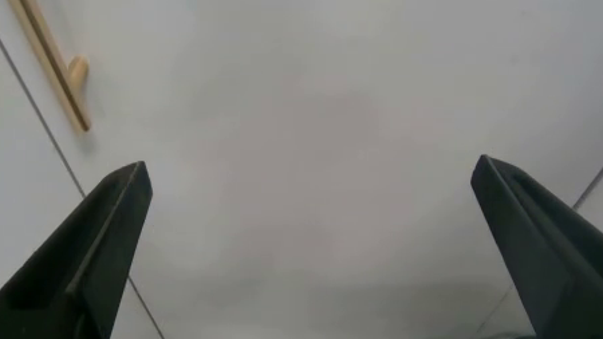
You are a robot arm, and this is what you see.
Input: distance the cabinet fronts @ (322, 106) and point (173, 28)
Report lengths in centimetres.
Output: around 9 centimetres
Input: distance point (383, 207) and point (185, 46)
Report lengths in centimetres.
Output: around 19 centimetres
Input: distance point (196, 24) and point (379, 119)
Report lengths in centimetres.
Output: around 12 centimetres
